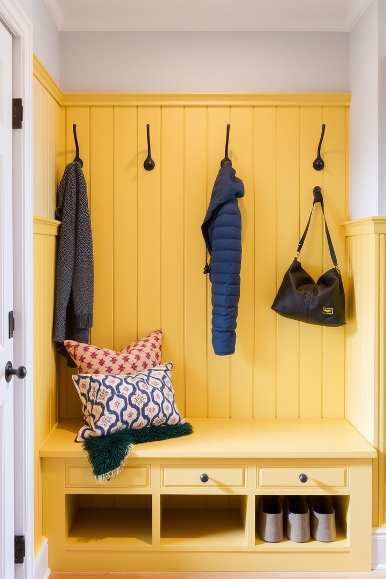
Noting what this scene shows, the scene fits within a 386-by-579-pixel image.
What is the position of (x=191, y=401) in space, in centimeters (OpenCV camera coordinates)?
(-1, 57, 300)

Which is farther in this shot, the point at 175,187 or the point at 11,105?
the point at 175,187

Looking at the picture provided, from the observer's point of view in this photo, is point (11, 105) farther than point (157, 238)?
No

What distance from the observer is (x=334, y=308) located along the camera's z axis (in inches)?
108

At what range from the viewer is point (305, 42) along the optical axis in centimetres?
295

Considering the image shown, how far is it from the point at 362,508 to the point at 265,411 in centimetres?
66

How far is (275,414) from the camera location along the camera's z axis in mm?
2997

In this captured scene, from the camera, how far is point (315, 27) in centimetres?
292

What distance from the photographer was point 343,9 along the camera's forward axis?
2.80m

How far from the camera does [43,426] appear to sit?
255 centimetres

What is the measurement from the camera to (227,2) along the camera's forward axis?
2693 mm

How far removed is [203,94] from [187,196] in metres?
0.52

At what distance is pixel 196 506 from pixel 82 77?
223cm

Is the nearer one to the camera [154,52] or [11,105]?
[11,105]

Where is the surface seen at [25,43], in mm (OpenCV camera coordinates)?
(-601, -883, 2087)

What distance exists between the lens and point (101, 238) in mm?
2953

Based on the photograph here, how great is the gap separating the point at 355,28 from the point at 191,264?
55.4 inches

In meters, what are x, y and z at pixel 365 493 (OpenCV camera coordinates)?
(0.75, 0.89, 2.55)

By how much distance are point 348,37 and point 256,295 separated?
1388 millimetres

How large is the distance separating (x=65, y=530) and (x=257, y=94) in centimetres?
224

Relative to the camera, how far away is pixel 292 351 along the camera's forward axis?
299 cm
